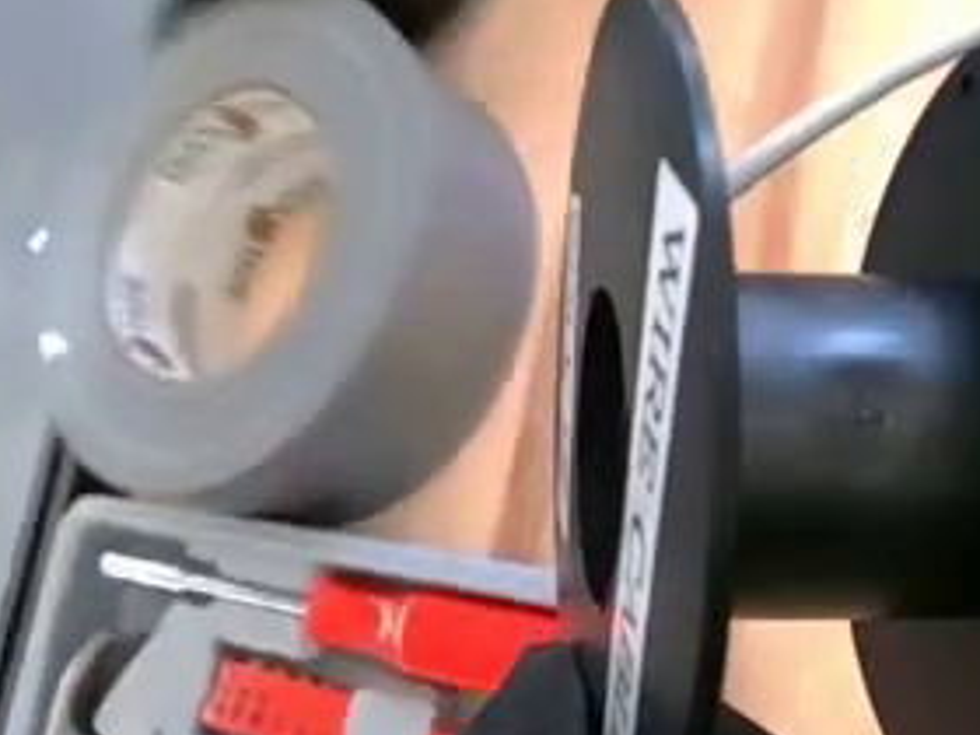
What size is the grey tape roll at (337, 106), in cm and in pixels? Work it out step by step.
Actual span ≈ 12.5 cm
Opposite edges: (146, 494), (427, 72)
Apparent span = √((427 − 146)² + (494 − 72)²) = 507 px
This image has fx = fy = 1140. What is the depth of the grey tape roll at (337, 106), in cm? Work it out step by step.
Depth = focal length × actual span / apparent span = 1140 × 12.5 / 507 = 28.1 cm
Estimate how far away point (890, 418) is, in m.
0.098
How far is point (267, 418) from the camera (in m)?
0.270
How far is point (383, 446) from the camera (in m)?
0.282
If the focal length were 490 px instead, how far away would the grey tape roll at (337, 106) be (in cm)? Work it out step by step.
Depth = focal length × actual span / apparent span = 490 × 12.5 / 507 = 12.1 cm
